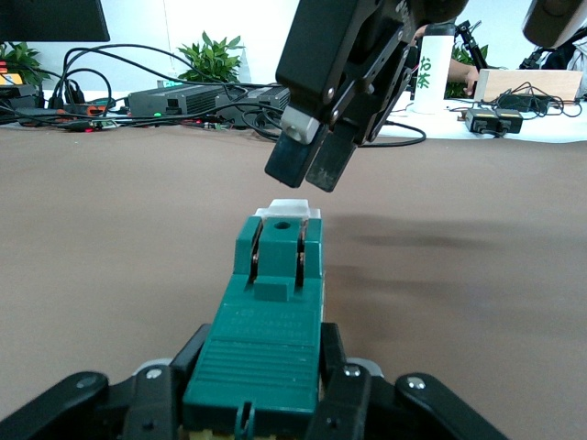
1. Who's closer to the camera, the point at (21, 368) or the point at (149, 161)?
The point at (21, 368) is nearer.
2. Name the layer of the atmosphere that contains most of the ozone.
The stratosphere
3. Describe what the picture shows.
A black gripper holds a green plastic part above a brown work surface while another robot gripper hangs nearby, with cables, electronics and plants in the background.
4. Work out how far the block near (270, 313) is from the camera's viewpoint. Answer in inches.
Estimated at 5.8 in.
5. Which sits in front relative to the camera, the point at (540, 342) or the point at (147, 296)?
The point at (540, 342), it seems.
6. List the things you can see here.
A green plastic part, black gripper fingers, another dark robot gripper, a brown tabletop, tangled cables, grey electronic boxes, leafy plants and part of a person's arm.
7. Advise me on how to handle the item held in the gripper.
Grip it firmly by its flat sides without squeezing too hard, and keep the metal contacts in its slots clear.
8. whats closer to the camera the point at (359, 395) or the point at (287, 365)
Pretty sure it's the point at (359, 395).
